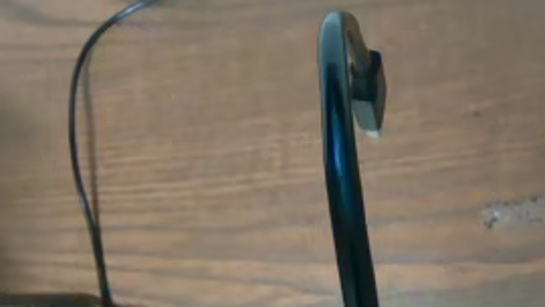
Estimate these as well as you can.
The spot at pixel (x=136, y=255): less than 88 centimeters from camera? Yes.
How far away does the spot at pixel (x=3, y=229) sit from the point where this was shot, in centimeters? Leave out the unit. 50.9
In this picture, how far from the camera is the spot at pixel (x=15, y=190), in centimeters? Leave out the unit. 51.2
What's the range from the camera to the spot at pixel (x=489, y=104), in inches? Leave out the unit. 16.3
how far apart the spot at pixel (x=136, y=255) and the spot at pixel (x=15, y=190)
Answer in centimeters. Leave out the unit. 11.1
